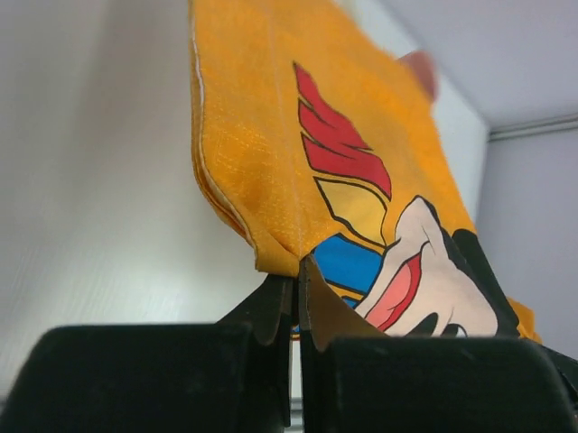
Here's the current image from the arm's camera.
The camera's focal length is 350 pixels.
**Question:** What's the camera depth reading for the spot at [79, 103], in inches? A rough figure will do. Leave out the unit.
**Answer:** 13

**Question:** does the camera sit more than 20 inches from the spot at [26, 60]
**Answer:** No

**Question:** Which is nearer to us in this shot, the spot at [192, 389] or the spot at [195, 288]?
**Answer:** spot at [192, 389]

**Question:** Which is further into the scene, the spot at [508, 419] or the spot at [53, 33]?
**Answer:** spot at [53, 33]

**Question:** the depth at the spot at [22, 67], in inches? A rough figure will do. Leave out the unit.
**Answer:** 12

